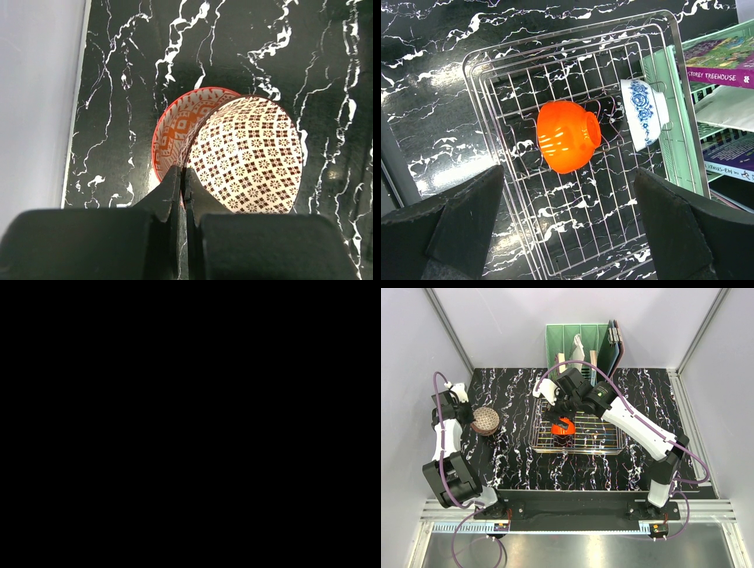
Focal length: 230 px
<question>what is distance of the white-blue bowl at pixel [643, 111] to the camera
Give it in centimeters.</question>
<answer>31.2 cm</answer>
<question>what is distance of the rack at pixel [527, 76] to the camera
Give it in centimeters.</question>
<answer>39.4 cm</answer>
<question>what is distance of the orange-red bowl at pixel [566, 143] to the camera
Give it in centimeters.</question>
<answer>30.3 cm</answer>
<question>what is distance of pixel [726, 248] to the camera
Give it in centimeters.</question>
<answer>6.2 cm</answer>
